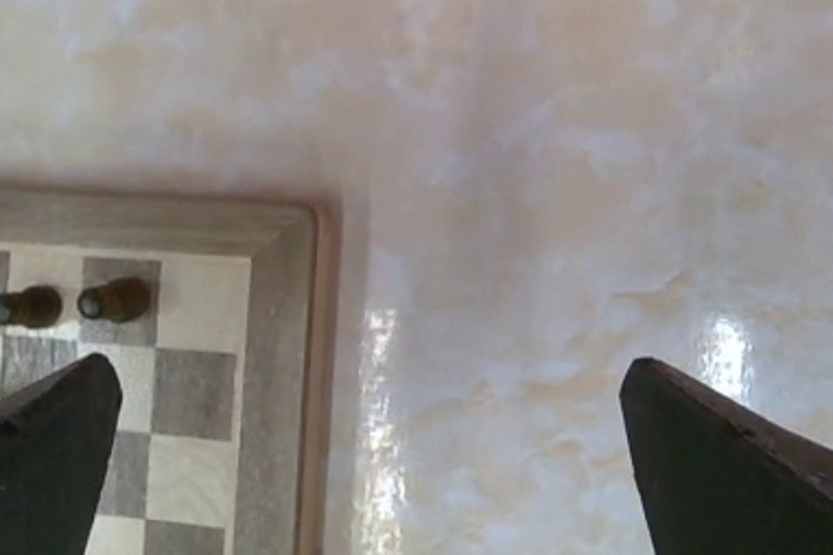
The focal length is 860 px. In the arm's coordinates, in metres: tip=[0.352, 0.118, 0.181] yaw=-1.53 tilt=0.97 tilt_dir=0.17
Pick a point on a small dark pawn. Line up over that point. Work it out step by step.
Small dark pawn: pixel (33, 306)
Spot straight below the gripper: (455, 359)
Gap right in the image ≈ -0.141 m
Gap up in the image ≈ 0.018 m
Image right, in the arm's axes = (cos(yaw), sin(yaw)) = (cos(-1.53), sin(-1.53)) = (0.041, -0.999)
Image up, in the arm's axes = (-sin(yaw), cos(yaw)) = (0.999, 0.041)
Move = gap right × image right + gap up × image up = -0.141 × (0.041, -0.999) + 0.018 × (0.999, 0.041) = (0.012, 0.142) m
Goal = tip + move = (0.352, 0.118) + (0.012, 0.142) = (0.364, 0.260) m
Length of the move = √(0.012² + 0.142²) = 0.143 m
Lined up before moving (within 0.02 m)? 0.143 ≥ 0.02, so no
